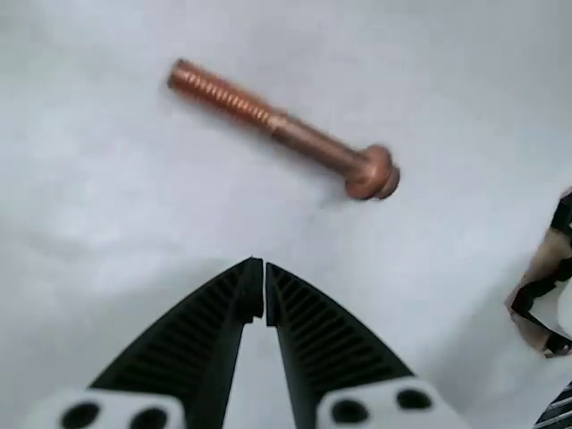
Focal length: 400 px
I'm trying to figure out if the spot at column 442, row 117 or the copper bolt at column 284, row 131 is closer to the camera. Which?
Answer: The copper bolt at column 284, row 131, it seems.
